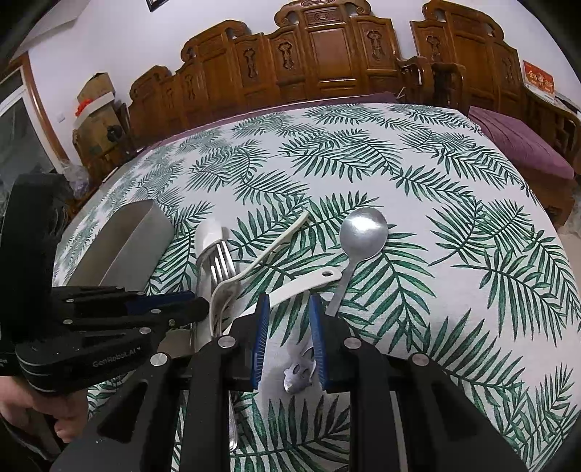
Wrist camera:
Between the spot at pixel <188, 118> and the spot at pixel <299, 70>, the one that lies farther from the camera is the spot at pixel <188, 118>.
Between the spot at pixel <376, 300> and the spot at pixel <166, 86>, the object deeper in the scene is the spot at pixel <166, 86>.
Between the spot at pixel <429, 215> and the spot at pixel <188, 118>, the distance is 1647 millimetres.
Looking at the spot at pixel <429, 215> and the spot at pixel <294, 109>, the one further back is the spot at pixel <294, 109>.
